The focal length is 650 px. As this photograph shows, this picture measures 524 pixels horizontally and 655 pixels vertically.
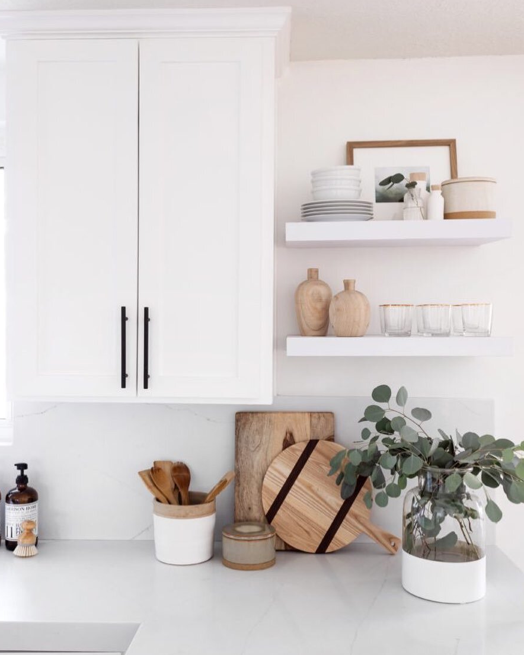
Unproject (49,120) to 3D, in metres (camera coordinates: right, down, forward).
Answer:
(-0.58, -0.56, 1.76)

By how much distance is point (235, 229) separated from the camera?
1.75 metres

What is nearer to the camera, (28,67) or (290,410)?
(28,67)

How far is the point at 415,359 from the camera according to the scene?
81.7 inches

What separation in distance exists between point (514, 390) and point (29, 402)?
1.54 metres

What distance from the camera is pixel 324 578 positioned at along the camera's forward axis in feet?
5.78

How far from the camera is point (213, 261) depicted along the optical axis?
1.75m

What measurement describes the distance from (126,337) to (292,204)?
0.70m

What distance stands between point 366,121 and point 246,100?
1.65 feet

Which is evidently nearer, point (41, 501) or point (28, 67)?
point (28, 67)

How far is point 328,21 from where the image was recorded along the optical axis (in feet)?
5.85

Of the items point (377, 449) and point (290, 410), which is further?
point (290, 410)

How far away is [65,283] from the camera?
5.81 feet

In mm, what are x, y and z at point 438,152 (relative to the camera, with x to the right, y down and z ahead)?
(556, -549, 2052)

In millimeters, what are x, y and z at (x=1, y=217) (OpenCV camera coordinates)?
(-919, -387, 2296)

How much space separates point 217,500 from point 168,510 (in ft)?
0.85

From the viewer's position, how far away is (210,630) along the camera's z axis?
4.73 feet

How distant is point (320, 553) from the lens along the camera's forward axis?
1.95m

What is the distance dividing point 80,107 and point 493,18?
1.14 metres

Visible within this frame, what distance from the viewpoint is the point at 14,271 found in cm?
177

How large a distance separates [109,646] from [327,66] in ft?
5.77
